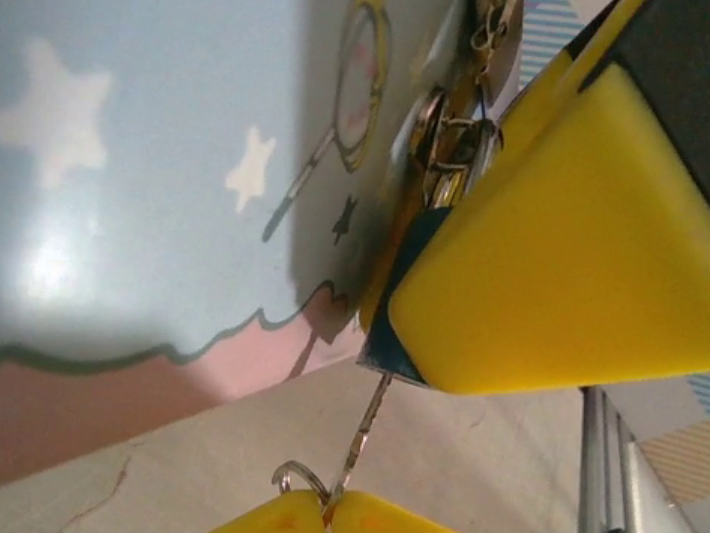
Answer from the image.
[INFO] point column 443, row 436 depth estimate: 12.6 inches
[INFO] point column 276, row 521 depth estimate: 3.0 inches
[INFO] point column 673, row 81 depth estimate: 2.6 inches
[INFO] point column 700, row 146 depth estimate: 2.6 inches
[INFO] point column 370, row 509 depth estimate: 3.2 inches
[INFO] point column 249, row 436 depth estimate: 8.2 inches
